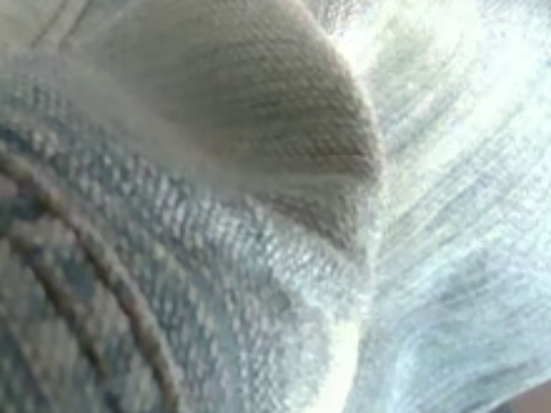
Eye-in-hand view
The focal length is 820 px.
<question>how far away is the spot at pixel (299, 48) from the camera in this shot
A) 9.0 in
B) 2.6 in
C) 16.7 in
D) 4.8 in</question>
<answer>D</answer>
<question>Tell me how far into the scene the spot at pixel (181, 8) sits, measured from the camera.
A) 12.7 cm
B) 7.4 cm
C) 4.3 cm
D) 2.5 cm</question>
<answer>A</answer>
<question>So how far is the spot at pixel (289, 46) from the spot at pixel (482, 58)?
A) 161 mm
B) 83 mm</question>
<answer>B</answer>
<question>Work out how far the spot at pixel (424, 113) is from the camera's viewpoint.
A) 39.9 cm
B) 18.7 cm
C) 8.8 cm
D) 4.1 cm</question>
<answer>B</answer>
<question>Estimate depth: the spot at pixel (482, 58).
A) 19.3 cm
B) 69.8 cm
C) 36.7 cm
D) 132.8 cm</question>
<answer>A</answer>
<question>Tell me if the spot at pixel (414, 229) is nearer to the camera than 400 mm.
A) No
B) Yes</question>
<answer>B</answer>
